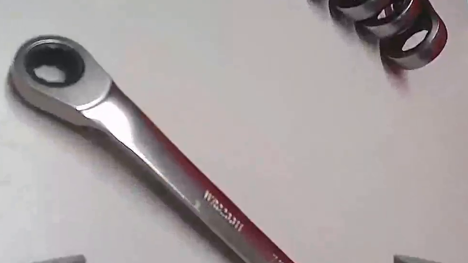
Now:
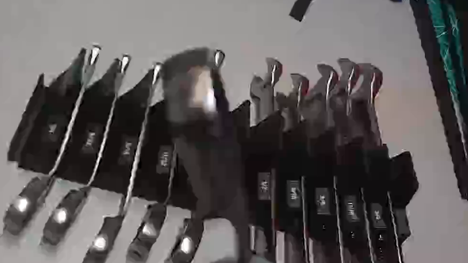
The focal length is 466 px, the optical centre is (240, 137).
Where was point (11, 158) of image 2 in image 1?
out of view
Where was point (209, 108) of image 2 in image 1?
moved
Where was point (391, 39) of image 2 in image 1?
out of view
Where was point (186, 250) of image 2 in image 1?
out of view
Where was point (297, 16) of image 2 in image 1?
out of view
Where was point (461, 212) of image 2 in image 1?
out of view
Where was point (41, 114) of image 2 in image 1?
out of view
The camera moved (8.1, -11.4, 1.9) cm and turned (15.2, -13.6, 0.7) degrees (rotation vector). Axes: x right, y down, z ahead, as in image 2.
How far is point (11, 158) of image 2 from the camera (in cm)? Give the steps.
Same point in image 1: out of view, so can't triangulate
Depth ≈ 22.4 cm
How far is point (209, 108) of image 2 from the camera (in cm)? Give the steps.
Same point in image 1: it moved, so can't triangulate
Depth ≈ 8.5 cm
